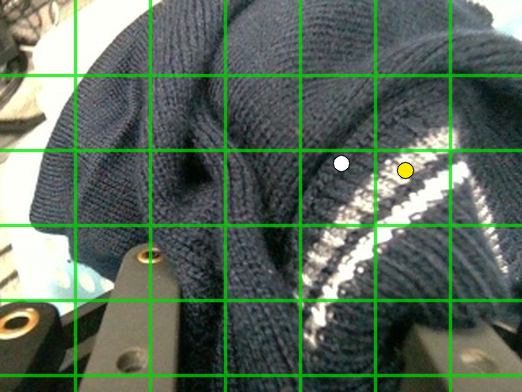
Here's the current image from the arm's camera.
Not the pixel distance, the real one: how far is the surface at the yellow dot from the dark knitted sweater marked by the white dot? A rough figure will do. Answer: The distance is about 1cm.
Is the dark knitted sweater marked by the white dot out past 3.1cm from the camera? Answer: Yes.
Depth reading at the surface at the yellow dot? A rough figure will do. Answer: Roughly 6cm from the viewpoint.
